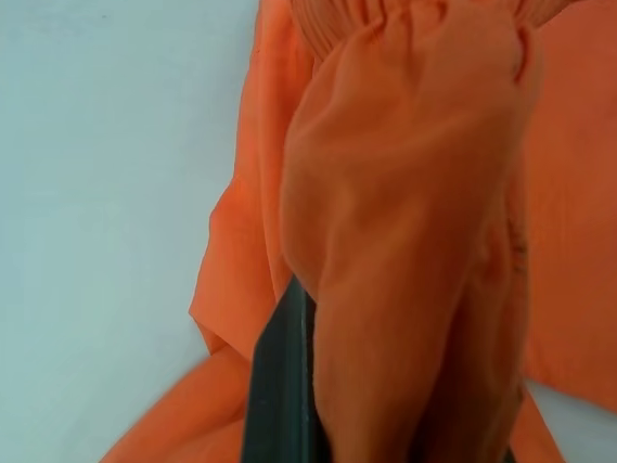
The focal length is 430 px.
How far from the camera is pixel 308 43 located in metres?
0.08

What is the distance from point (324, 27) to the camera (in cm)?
7.2

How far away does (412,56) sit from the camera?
68mm

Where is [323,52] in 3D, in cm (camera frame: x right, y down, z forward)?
(0.3, -3.1, 7.5)

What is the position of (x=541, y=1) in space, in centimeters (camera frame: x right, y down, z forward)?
(3.7, -3.7, 6.9)

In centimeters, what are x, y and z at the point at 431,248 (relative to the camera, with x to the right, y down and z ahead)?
(1.8, 0.3, 6.5)

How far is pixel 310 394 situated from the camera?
61 millimetres

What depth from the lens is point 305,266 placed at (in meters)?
0.07

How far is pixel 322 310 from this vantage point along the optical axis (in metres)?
0.06

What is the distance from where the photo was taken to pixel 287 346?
0.214 feet

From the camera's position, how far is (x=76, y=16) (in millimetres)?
281

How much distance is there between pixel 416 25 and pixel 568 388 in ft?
0.44

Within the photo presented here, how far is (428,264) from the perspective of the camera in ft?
0.21
